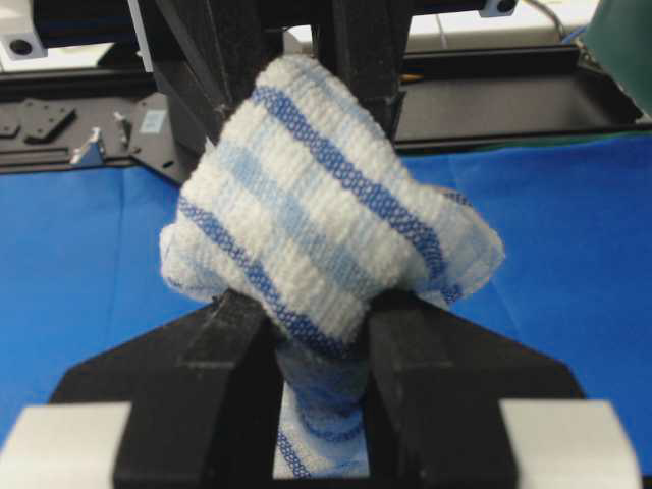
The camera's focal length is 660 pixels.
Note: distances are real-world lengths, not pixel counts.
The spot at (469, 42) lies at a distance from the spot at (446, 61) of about 13.2 cm.
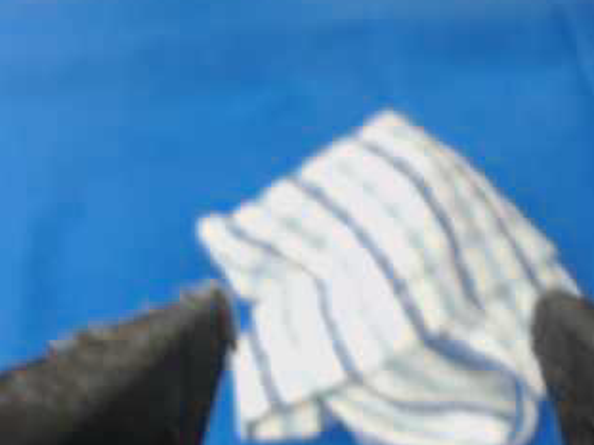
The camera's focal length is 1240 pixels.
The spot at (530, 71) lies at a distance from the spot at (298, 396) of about 24.3 cm.
